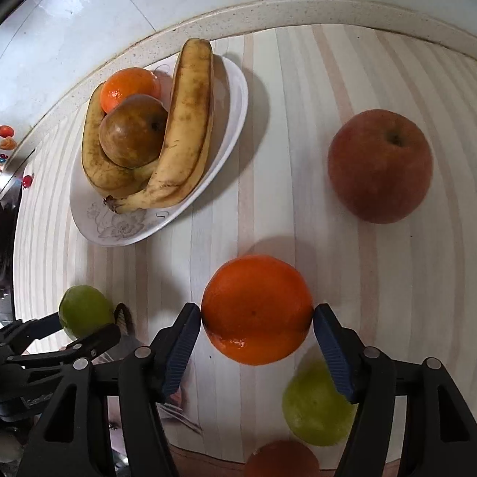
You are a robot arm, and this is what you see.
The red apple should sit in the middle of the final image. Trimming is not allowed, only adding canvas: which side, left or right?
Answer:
right
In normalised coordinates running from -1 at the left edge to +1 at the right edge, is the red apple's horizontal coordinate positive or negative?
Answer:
positive
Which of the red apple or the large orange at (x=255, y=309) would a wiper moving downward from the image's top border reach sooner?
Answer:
the red apple
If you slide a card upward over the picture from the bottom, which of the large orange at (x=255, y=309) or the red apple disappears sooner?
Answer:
the large orange
